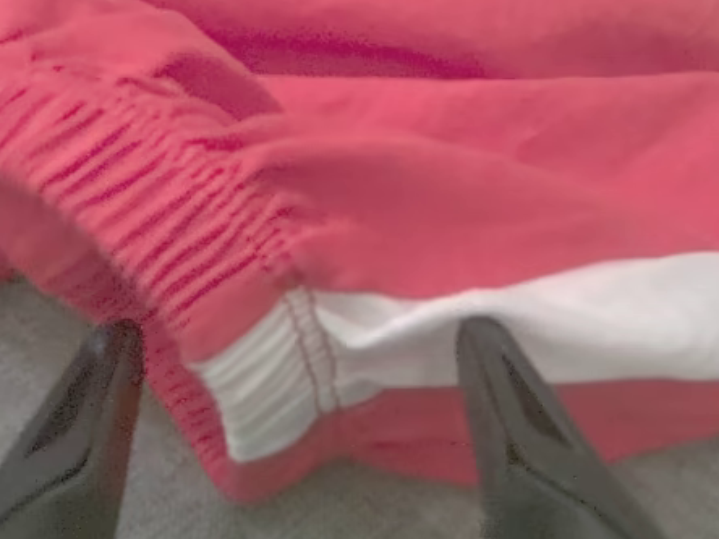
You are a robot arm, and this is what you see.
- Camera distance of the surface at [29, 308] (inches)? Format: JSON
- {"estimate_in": 5.4}
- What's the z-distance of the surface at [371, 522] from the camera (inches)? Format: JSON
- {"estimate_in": 4.9}
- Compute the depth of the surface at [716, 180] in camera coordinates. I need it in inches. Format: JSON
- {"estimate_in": 7.4}
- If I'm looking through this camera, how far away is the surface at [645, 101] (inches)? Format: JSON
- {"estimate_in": 7.5}
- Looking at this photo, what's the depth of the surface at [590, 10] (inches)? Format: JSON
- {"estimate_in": 7.6}
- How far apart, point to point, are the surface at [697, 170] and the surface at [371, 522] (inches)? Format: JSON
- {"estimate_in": 4.6}
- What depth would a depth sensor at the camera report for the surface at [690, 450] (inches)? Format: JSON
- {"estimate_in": 6.1}
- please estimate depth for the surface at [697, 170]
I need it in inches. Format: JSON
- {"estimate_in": 7.4}
